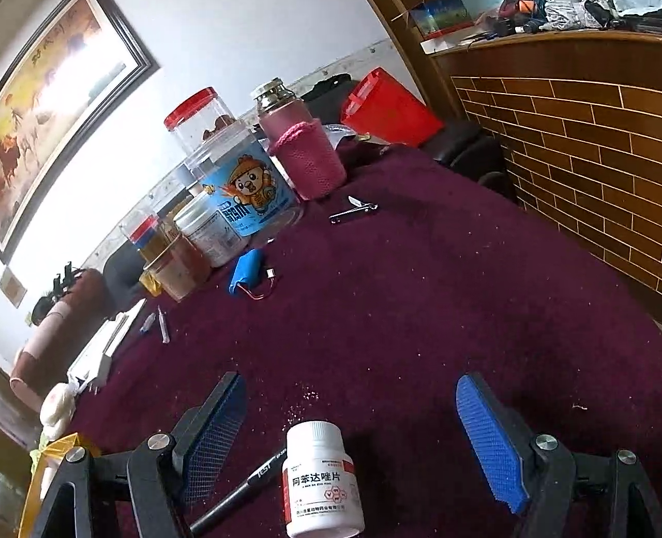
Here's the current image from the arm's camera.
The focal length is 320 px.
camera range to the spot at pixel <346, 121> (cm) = 102
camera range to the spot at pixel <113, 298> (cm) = 155
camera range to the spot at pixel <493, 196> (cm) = 23
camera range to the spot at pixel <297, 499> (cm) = 10
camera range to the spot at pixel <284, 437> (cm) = 17
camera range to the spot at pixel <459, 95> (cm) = 104
